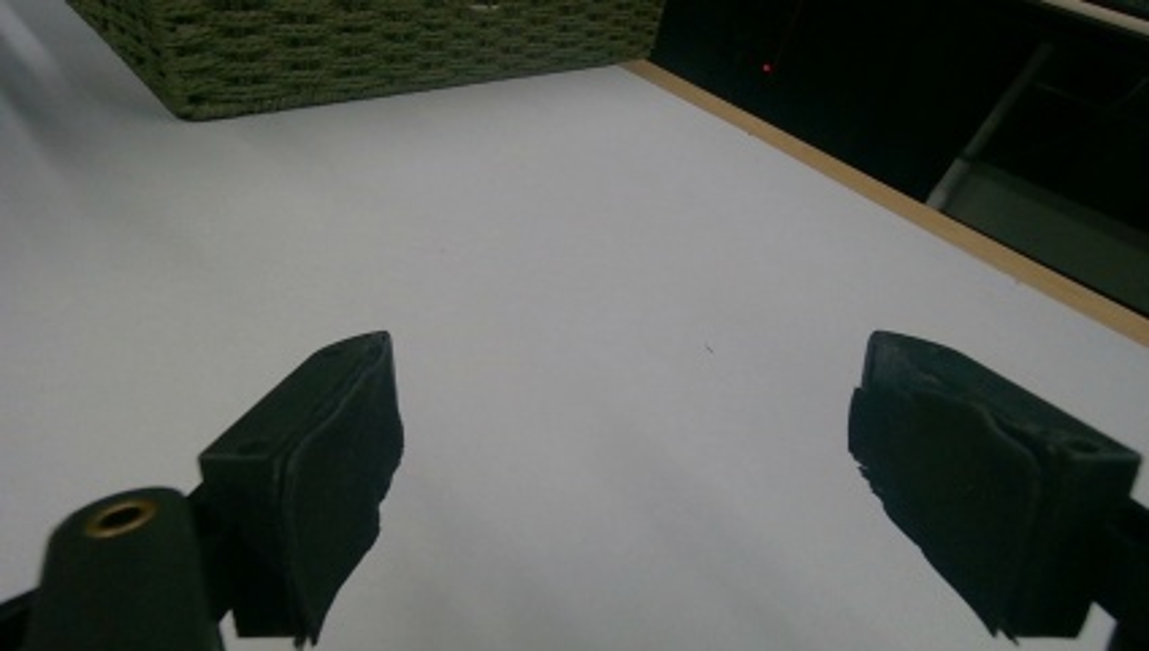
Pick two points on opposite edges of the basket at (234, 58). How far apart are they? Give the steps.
True span: about 33.5 cm
Opposite edges: (126, 59), (621, 59)
Span in pixels = 621 - 126 = 495 px
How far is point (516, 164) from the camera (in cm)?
33.1
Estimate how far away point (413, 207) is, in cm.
27.8
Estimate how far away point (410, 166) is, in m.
0.305
